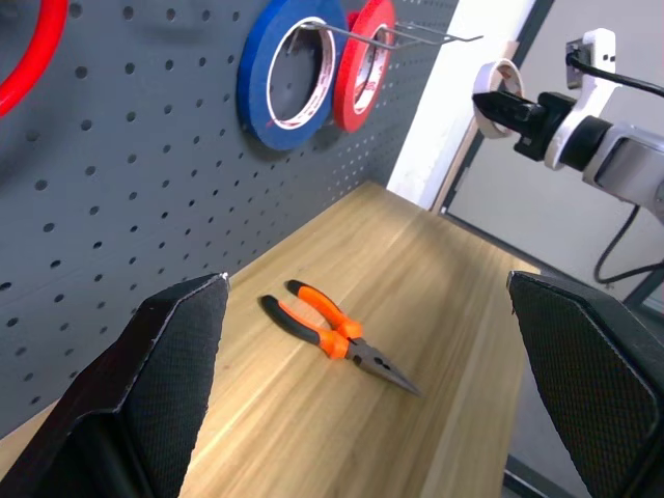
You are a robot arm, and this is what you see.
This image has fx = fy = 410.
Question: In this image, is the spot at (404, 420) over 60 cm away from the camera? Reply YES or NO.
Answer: NO

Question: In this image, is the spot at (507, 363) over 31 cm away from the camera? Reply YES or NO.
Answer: YES

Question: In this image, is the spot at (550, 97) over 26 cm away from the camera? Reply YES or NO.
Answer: YES

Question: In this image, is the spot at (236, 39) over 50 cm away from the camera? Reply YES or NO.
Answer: NO

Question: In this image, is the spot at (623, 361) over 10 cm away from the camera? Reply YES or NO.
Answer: NO

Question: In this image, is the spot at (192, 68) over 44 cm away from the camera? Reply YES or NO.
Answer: NO

